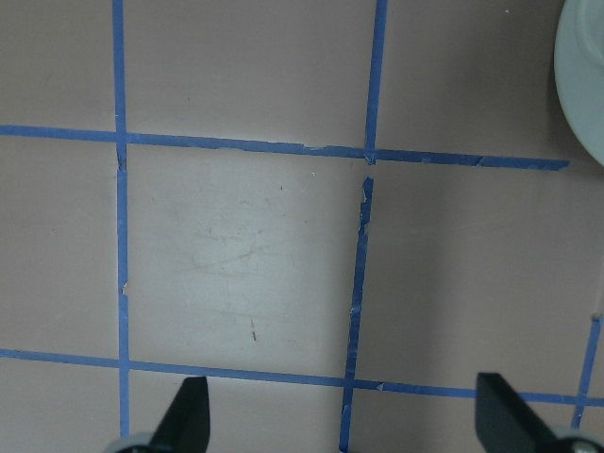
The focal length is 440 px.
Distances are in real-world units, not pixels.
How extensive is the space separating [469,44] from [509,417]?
34.6 cm

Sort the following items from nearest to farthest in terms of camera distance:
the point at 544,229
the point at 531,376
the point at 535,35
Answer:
the point at 535,35 < the point at 544,229 < the point at 531,376

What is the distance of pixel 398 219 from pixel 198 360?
9.83 inches

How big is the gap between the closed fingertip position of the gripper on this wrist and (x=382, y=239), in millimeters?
269

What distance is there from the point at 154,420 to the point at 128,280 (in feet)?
0.519

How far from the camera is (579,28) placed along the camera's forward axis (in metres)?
0.356

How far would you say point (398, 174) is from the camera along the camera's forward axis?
40.5 cm

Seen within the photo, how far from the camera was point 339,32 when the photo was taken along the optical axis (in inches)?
15.08

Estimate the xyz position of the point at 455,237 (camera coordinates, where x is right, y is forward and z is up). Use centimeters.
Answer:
(14.2, 41.5, -1.1)

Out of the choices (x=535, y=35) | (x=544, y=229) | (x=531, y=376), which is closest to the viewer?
(x=535, y=35)

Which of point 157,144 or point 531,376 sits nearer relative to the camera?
point 157,144

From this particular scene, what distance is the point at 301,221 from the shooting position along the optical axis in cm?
41.8

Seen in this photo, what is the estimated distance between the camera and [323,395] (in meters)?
0.455

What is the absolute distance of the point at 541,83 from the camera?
38.4 centimetres

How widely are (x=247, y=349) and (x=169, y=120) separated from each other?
0.239 m

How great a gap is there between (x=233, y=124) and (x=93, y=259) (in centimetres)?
19.6

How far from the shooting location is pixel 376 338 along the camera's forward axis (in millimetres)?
439

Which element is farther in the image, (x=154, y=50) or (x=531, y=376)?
(x=531, y=376)

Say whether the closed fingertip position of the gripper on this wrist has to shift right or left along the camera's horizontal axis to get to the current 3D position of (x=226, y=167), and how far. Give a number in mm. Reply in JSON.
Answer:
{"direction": "left", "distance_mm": 87}

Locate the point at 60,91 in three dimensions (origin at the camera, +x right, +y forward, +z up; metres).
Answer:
(-0.228, 0.404, 0.125)

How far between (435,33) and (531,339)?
30.6 centimetres

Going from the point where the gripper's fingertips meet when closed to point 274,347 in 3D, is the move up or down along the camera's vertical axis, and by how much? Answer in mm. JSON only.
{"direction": "down", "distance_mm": 66}

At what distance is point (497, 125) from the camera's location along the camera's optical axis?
15.47 inches

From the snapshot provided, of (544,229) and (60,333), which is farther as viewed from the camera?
(60,333)

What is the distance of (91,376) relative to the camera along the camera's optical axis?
18.21 inches

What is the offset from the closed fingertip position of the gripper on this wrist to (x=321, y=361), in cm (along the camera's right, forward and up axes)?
(0.4, 28.7, -8.1)

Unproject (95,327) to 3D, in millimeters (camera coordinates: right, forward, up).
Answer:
(-217, 451, -106)
